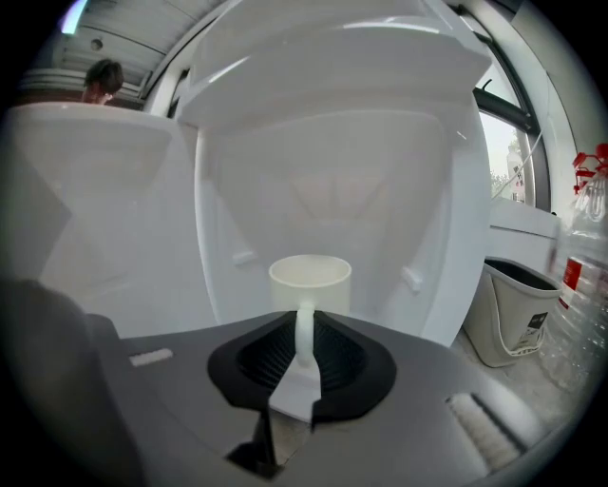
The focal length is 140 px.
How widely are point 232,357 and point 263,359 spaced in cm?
2.7

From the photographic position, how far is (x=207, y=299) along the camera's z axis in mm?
202

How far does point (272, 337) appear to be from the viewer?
0.074 meters

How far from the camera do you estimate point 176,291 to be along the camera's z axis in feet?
0.527

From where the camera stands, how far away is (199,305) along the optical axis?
0.628 ft

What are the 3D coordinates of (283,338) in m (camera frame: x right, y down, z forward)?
(-0.016, 0.065, 0.084)

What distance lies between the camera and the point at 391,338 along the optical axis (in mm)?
60

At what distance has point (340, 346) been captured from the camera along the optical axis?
2.78 inches

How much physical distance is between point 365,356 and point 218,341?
0.230ft

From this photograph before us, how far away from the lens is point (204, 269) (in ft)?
0.641

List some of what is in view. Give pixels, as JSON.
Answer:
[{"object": "cup", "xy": [311, 277]}]

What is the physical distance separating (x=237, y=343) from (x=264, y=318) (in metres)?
0.032

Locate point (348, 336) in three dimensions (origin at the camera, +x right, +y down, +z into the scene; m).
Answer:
(0.022, 0.051, 0.067)

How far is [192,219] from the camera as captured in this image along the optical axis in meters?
0.174
